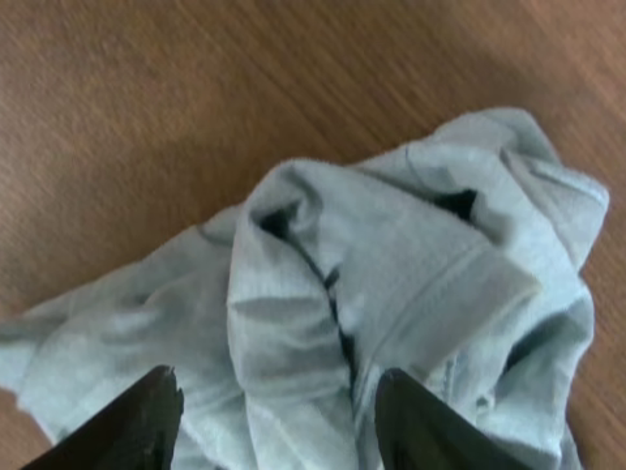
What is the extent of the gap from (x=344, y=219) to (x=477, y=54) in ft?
0.39

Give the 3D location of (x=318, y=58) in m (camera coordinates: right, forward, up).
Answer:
(0.002, 0.175, 0.073)

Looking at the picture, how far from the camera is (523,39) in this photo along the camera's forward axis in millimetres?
186

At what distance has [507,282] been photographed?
98 mm

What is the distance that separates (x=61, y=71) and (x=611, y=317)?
0.26 m

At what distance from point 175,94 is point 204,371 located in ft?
0.36

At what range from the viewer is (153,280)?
0.15 meters

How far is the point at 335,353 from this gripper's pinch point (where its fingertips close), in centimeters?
2.4

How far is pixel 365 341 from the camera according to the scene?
0.11m

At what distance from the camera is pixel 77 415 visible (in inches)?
4.97

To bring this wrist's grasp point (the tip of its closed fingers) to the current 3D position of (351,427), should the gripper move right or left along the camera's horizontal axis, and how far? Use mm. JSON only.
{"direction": "right", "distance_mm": 18}

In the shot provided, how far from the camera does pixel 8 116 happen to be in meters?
0.16

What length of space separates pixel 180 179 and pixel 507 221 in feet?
0.40

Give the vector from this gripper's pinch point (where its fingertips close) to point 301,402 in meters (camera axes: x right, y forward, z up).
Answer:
(0.005, 0.015, -0.009)

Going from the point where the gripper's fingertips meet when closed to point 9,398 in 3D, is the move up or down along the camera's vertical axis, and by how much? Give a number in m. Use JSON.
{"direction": "down", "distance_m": 0.037}

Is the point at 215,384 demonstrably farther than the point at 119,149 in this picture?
No

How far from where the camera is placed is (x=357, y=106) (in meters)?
0.18

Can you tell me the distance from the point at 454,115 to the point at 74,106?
0.519 feet

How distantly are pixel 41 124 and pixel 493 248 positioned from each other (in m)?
0.17

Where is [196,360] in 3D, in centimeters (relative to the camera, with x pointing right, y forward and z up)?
(-3.5, 12.2, -3.7)

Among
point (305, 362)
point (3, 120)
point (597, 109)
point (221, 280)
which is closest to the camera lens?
point (305, 362)

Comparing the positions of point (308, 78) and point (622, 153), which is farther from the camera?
point (622, 153)

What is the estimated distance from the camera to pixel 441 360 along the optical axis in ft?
0.33

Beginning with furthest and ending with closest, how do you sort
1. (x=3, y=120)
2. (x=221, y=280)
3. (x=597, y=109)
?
(x=597, y=109) → (x=3, y=120) → (x=221, y=280)

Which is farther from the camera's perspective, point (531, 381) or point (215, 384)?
point (531, 381)

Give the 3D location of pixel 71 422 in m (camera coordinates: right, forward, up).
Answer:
(-0.077, 0.128, -0.060)

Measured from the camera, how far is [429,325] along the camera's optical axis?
0.338 feet
